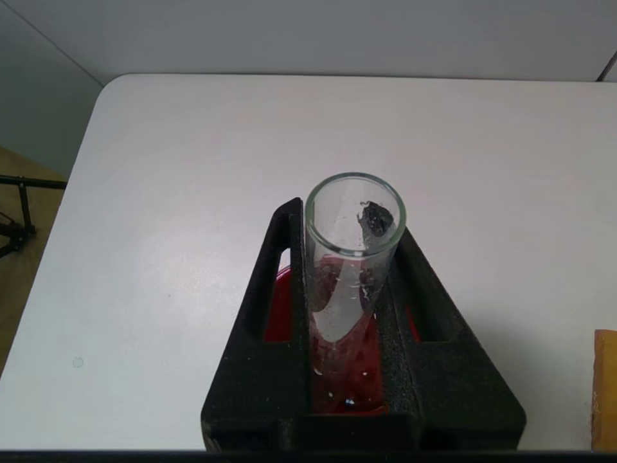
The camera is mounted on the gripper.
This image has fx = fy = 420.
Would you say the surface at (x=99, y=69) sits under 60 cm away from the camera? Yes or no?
yes
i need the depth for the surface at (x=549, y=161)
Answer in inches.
Its depth is about 10.5 in.
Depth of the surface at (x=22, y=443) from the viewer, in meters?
Its depth is about 0.296 m.
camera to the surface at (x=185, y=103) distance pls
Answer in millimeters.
About 349 mm.
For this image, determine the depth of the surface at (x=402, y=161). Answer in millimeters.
It's about 289 mm away.
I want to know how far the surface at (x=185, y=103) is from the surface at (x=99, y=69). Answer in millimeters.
~99 mm
